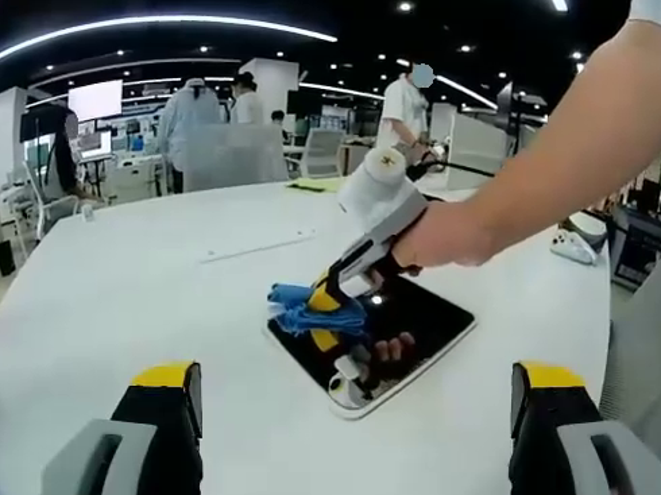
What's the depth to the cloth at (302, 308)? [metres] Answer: 0.34 m.
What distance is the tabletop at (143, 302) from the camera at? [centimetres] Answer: 35 cm.
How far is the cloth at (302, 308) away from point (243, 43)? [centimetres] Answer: 593 cm.
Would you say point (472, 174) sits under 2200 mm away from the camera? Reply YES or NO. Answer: YES.
